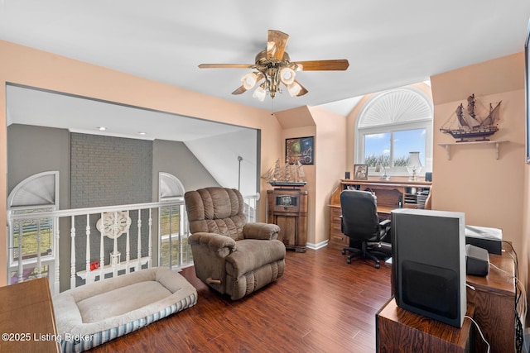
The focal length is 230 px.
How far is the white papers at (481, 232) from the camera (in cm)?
175.1
